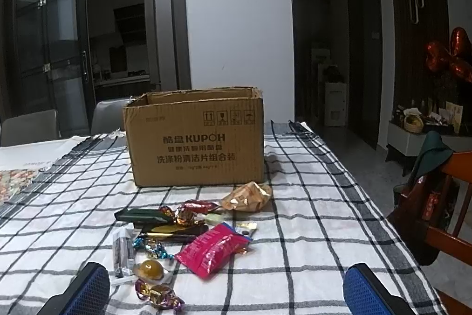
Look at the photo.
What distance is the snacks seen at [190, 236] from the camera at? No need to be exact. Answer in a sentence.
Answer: The snacks seen at [190, 236] sit about 349 millimeters away.
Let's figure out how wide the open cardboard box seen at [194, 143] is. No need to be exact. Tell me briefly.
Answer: About 229 millimeters across.
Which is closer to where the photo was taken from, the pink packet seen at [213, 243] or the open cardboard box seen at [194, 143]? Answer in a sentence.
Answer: The closer one is the pink packet.
